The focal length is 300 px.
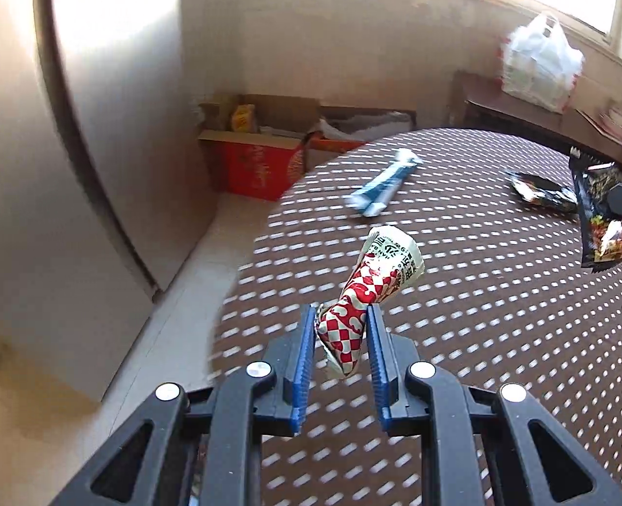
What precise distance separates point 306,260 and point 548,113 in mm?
915

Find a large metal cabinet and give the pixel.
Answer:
[95, 108]

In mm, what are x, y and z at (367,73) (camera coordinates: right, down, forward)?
(199, -679, 983)

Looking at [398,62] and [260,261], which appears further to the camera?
[398,62]

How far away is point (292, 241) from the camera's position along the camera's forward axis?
0.207 metres

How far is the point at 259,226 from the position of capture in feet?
4.017

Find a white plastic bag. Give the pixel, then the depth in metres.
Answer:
[540, 62], 0.555 metres

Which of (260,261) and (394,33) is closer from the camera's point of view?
(260,261)

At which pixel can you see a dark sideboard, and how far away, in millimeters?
(533, 118), 568 millimeters

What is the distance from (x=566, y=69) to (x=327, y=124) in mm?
842

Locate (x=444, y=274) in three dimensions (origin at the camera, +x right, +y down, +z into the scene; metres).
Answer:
(0.087, 0.015, 0.184)

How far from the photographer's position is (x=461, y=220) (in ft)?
0.716

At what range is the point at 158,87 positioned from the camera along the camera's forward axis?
0.698m

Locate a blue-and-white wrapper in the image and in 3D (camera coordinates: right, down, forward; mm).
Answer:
(380, 189), at (54, -50, 231)

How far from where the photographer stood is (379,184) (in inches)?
9.12

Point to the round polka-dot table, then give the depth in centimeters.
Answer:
[509, 328], 15.3 centimeters

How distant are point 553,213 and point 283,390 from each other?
0.296 m

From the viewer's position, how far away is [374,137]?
93.3 centimetres

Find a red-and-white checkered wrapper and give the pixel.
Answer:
[371,286]

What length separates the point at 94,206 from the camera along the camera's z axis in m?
0.622

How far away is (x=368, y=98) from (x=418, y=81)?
0.693ft

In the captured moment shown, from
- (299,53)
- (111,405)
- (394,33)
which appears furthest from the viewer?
(299,53)

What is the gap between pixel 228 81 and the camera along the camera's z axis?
45.78 inches
